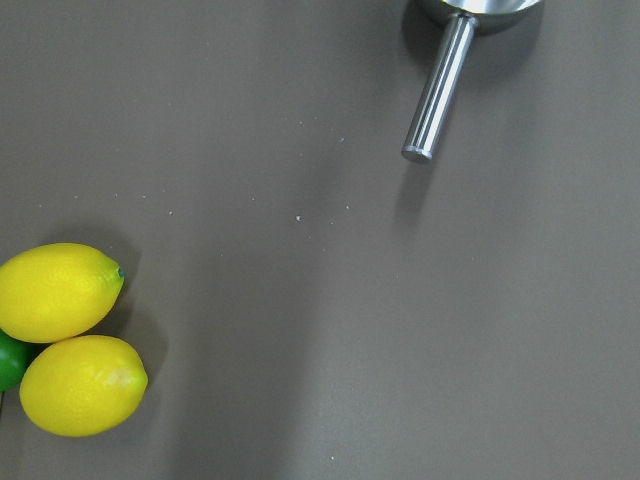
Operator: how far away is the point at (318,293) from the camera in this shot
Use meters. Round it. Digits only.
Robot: 0.34
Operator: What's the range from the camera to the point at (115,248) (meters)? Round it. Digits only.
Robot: 0.35
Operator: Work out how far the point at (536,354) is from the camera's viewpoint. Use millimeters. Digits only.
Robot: 323
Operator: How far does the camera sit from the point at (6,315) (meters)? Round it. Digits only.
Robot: 0.30
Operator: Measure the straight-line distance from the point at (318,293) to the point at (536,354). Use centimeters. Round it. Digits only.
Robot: 16
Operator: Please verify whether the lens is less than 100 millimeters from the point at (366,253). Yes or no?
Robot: No
